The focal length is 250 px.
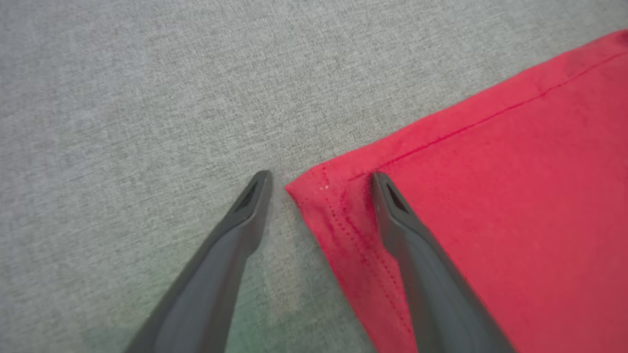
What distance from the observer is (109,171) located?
3.75 inches

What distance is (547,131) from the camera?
0.111 metres

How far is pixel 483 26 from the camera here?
12.1 cm

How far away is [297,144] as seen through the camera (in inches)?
4.04

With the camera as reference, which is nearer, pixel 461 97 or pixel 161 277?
pixel 161 277

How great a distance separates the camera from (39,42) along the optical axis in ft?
0.343

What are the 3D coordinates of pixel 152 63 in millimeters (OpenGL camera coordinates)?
(-71, 50, -105)

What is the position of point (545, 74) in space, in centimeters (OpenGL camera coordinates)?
(11.5, 5.1, -11.8)

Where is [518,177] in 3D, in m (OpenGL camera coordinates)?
(0.089, 0.000, -0.106)

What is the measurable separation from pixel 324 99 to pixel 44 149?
116 mm

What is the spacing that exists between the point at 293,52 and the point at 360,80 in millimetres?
33

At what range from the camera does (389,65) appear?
0.112 m

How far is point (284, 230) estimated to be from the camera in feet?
0.317

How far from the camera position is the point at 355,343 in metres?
0.092

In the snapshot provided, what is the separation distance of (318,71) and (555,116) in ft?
0.375

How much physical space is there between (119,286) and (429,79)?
0.496 feet

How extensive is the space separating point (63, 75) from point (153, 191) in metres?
0.069

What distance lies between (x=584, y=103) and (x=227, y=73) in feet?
0.565

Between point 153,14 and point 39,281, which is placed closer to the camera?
point 39,281

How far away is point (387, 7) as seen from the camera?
11.9 centimetres
